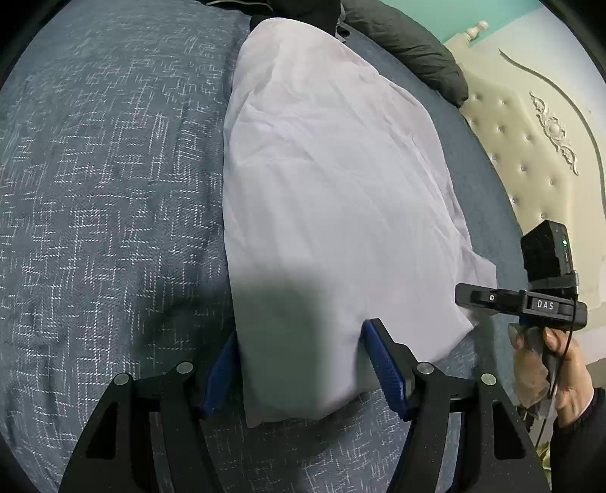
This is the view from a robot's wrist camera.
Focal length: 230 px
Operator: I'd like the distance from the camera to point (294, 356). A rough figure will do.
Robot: 9 cm
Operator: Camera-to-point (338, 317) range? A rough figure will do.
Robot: 10 cm
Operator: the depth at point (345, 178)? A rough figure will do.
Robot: 13 cm
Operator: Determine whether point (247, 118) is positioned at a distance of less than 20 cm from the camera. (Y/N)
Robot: Y
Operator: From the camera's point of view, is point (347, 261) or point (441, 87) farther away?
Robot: point (441, 87)
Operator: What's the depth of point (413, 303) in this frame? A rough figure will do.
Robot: 13 cm
